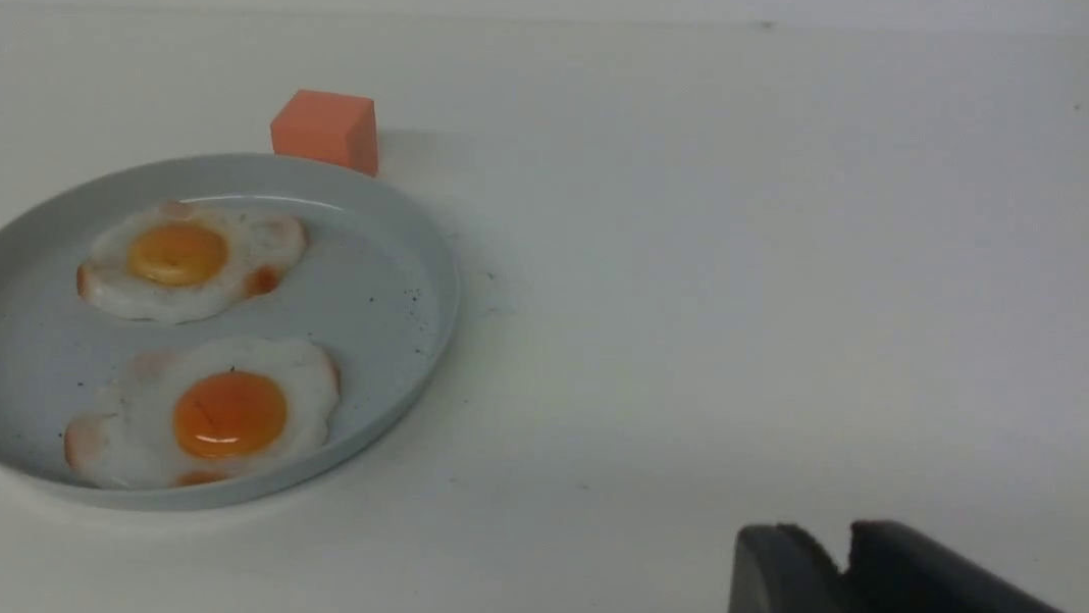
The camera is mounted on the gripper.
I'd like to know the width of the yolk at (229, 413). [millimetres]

Probably around 36 mm.

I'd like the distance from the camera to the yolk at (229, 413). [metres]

Maybe 0.301 m.

